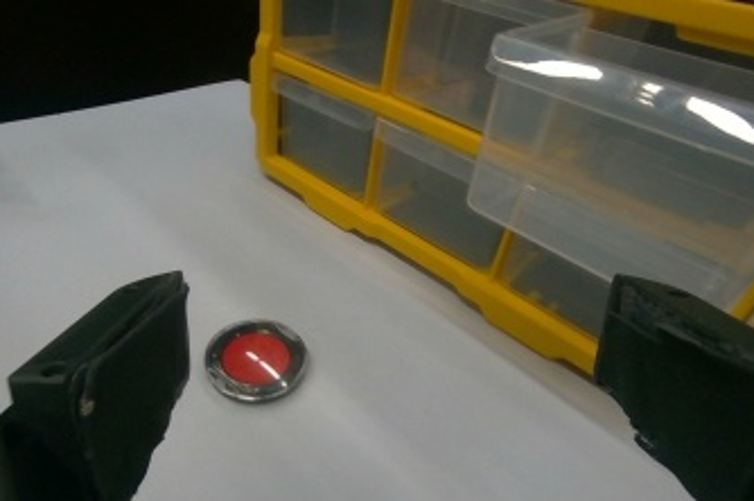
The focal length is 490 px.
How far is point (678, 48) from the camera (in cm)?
22.7
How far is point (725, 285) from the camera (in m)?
0.186
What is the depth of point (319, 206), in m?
0.438
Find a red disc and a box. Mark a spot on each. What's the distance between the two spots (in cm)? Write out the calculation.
Red disc: pixel (253, 359), depth: about 29.6 cm
Box: pixel (443, 82), depth: about 31.9 cm
Difference across the image: about 21.3 cm
Depth difference = 31.9 - 29.6 = 2.3 cm
Total distance = sqrt(difference across the image^2 + depth difference^2) = sqrt(21.3^2 + 2.3^2) = 21.4 cm
